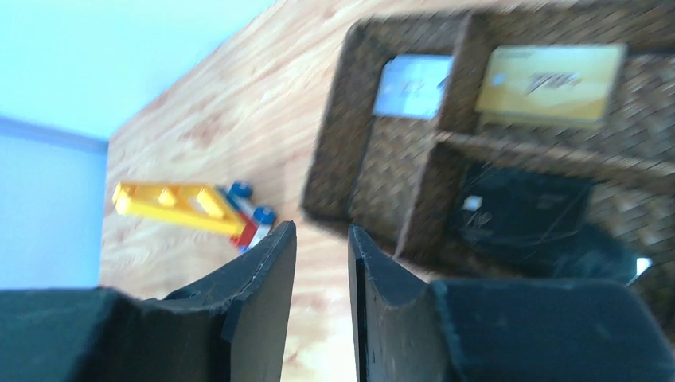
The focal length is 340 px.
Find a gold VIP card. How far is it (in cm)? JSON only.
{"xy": [547, 83], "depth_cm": 25.4}
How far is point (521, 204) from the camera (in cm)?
25.9
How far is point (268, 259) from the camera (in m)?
0.102
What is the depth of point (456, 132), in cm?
27.0
